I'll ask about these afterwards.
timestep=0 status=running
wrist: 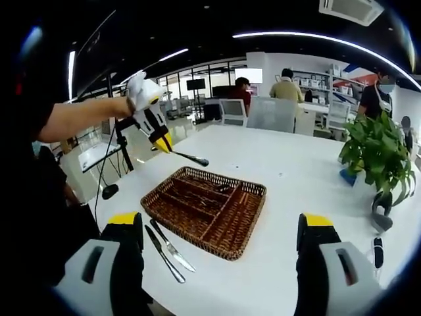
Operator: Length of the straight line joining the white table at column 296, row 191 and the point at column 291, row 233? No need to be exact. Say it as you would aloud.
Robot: nineteen centimetres
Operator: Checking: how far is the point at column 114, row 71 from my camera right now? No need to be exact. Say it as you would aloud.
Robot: three hundred sixty-one centimetres
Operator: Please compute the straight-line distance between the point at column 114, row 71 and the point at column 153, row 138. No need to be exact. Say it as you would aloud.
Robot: six hundred eleven centimetres
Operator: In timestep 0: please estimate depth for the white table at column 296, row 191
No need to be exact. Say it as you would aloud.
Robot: forty-four centimetres
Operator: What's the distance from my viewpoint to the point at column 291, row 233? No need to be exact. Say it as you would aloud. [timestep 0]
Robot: thirty centimetres
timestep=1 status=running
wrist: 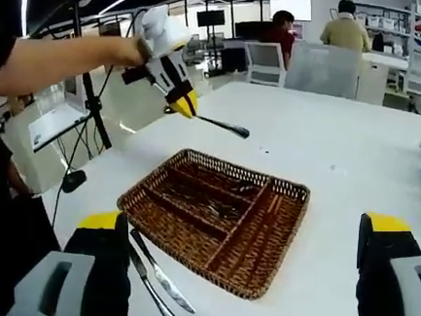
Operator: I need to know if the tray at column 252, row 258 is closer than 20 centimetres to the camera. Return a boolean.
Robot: false
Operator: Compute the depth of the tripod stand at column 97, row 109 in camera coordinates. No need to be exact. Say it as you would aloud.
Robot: seventy-nine centimetres
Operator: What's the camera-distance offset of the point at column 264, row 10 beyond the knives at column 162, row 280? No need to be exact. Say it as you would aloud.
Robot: four hundred seventeen centimetres
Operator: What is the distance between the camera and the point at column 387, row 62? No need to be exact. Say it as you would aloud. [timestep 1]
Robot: one hundred seventy-one centimetres
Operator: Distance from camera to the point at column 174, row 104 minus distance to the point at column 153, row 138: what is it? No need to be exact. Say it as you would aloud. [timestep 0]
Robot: five hundred twenty-five centimetres
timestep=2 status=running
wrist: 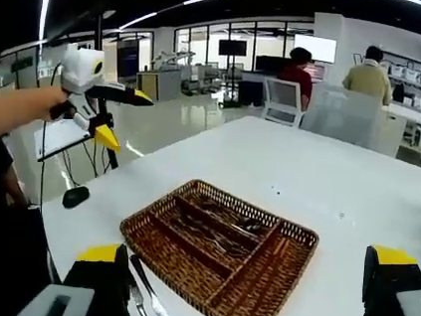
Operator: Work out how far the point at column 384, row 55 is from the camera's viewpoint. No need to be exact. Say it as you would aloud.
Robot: two hundred ninety-nine centimetres
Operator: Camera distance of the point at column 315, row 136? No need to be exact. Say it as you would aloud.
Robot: ninety-six centimetres
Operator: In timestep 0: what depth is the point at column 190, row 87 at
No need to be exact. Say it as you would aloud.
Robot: four hundred six centimetres
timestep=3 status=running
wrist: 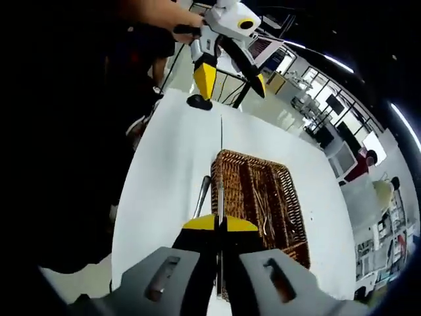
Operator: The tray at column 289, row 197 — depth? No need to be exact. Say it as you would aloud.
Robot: thirty-eight centimetres
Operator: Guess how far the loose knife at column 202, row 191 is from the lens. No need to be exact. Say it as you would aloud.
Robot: thirty-one centimetres
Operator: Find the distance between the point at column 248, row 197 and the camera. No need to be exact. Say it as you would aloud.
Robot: thirty-one centimetres
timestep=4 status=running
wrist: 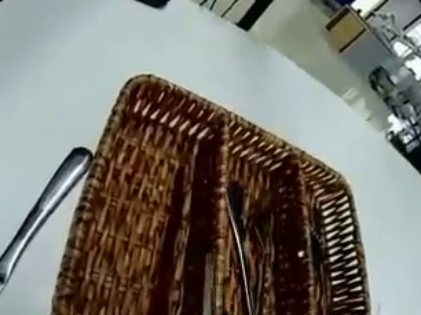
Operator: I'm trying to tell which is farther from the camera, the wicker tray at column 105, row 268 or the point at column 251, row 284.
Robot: the point at column 251, row 284
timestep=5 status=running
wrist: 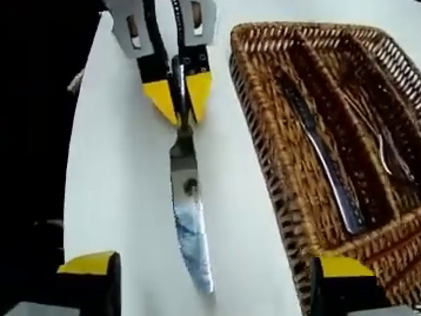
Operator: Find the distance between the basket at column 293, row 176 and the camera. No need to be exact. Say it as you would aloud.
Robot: seventeen centimetres
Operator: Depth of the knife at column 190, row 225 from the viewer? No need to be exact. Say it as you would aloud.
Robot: fifteen centimetres
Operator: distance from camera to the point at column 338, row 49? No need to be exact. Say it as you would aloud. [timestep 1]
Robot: eighty-five centimetres
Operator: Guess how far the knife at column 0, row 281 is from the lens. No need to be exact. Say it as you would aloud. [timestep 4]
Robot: thirteen centimetres
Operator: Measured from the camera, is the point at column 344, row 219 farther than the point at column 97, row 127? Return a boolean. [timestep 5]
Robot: false
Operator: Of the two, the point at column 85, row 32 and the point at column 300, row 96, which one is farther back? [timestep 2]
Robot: the point at column 85, row 32
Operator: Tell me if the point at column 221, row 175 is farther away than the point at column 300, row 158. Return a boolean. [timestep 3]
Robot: false
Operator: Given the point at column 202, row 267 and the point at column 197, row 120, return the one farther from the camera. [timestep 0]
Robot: the point at column 197, row 120
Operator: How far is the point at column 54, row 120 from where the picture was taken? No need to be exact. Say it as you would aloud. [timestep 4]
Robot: twenty-one centimetres
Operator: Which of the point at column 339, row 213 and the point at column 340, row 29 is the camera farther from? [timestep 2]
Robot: the point at column 340, row 29
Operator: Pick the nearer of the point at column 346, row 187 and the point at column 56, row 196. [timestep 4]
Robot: the point at column 56, row 196
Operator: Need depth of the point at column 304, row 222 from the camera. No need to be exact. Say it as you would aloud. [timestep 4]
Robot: twenty-three centimetres
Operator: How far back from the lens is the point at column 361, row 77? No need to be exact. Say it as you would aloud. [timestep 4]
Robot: four hundred fifty centimetres
